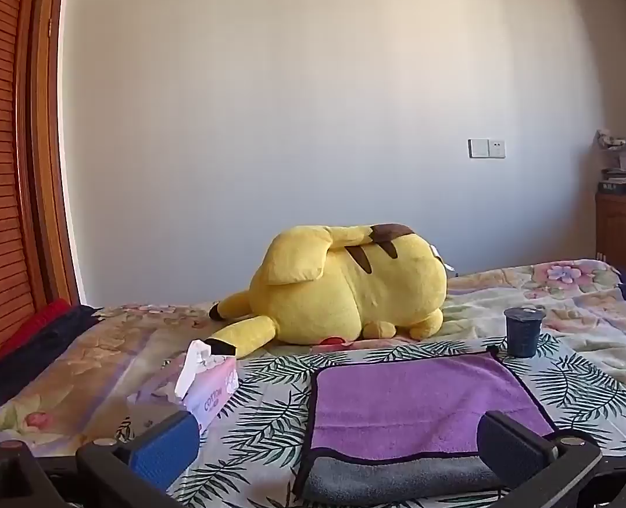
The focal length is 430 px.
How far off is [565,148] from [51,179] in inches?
90.94

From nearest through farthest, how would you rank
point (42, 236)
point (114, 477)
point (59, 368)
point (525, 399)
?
point (114, 477) → point (525, 399) → point (59, 368) → point (42, 236)

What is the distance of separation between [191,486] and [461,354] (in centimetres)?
44.5

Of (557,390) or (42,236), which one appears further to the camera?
(42,236)

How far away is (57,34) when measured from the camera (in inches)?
63.59

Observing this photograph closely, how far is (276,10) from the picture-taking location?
5.440 ft

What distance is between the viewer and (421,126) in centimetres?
173.5

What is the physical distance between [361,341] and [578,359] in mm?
384

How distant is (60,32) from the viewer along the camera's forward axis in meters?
1.641

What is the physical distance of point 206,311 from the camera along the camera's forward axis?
104.3 centimetres

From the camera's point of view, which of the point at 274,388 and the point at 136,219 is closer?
the point at 274,388

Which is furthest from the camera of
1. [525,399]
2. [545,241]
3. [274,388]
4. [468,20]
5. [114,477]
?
[545,241]

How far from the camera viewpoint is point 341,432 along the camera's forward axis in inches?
17.44

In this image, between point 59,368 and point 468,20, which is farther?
point 468,20

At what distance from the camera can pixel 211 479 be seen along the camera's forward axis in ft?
1.217

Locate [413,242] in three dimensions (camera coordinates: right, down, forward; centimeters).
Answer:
(19.4, -2.3, 82.6)

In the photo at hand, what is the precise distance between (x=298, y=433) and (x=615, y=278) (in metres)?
0.983

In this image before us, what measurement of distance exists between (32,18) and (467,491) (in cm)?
123.5

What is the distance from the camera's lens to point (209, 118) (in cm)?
173.6

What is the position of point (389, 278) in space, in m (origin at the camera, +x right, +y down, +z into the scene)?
(0.141, 0.045, 0.794)

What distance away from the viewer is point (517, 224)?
1.787 metres

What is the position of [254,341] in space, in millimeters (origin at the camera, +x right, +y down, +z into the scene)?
(-102, 148, 729)

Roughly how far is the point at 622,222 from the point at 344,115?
4.254 ft
